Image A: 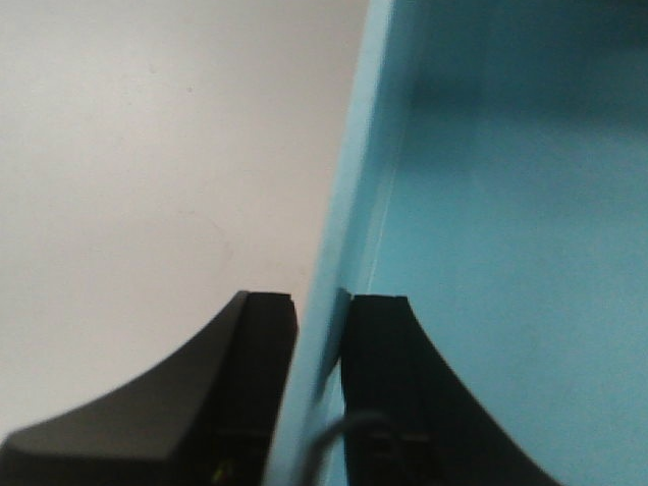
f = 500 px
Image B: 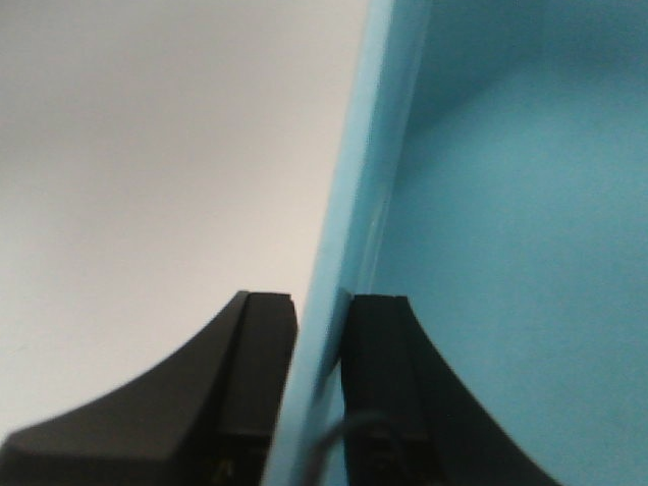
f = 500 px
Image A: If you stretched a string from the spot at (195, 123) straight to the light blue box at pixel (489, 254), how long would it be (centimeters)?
about 18.3cm
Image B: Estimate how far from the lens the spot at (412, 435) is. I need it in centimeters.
about 7.2cm
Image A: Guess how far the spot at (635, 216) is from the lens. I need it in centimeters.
about 19.0cm
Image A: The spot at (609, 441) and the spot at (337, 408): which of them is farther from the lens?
the spot at (609, 441)
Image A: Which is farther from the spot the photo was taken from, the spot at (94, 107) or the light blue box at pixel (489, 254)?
the spot at (94, 107)
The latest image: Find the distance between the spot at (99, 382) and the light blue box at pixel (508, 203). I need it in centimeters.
about 22.8cm
